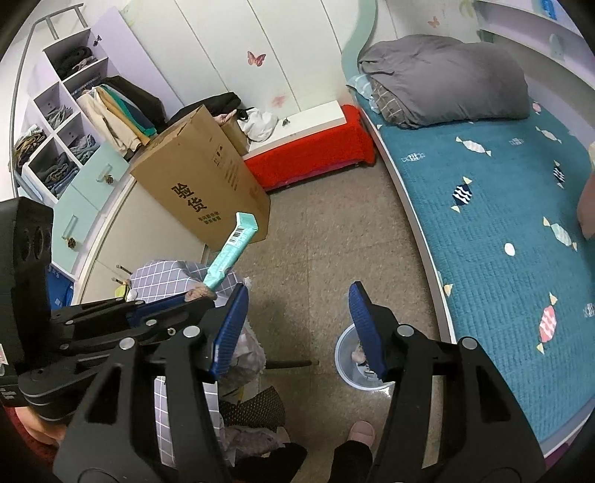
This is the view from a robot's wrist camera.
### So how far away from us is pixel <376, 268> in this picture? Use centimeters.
Roughly 103.8 cm.

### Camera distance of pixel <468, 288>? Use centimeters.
I'd estimate 44.8 cm.

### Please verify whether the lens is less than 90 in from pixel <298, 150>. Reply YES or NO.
YES

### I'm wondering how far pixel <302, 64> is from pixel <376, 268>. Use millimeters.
Roughly 1298 mm.

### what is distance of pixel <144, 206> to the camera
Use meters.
Pixel <144, 206> sits about 1.069 m away.

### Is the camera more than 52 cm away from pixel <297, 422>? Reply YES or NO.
YES

